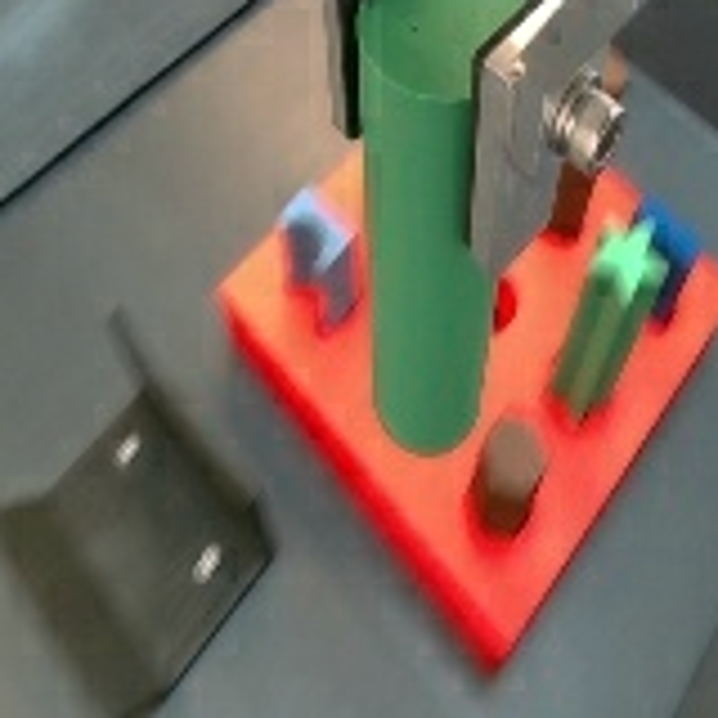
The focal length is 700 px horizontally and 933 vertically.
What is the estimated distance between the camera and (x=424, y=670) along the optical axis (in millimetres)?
397

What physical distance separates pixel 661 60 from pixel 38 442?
50.3cm

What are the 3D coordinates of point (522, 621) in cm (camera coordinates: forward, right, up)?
(35.6, 8.3, -9.9)

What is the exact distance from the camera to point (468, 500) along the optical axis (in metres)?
0.38

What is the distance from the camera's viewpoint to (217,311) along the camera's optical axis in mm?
486

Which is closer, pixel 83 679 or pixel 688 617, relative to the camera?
pixel 83 679

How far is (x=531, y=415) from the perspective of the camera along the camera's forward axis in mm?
396

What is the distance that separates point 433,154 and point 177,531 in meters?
0.33

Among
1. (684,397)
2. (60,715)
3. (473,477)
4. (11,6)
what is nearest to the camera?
(473,477)

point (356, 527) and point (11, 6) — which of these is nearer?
point (356, 527)

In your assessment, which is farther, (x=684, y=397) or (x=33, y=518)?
(x=684, y=397)

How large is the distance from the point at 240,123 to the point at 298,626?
295 millimetres

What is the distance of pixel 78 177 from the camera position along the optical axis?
532 millimetres

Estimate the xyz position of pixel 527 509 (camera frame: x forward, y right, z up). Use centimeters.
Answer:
(35.2, 8.5, -5.6)

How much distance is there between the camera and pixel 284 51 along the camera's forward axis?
576 mm

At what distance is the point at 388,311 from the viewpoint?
6.52 inches

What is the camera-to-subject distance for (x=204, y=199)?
1.711 feet

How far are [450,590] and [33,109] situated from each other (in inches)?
15.73

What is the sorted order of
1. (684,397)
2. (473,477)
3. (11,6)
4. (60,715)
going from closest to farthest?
(473,477) < (60,715) < (684,397) < (11,6)

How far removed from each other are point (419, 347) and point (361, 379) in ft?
0.78

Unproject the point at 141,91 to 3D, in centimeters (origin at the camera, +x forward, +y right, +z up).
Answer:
(56.3, -17.4, 16.1)

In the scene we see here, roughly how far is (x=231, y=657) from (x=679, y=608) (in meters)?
0.26

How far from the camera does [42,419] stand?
18.09 inches
